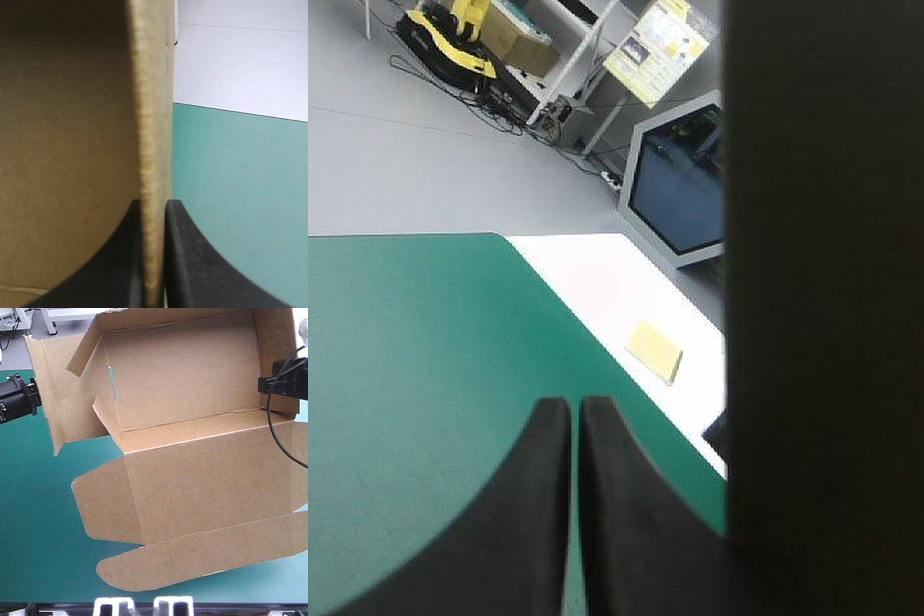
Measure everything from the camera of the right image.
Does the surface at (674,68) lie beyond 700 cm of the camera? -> no
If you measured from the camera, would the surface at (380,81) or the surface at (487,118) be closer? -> the surface at (380,81)
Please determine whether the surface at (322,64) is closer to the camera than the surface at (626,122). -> yes
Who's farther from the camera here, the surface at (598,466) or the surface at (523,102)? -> the surface at (523,102)
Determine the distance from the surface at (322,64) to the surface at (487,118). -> approximately 114 cm
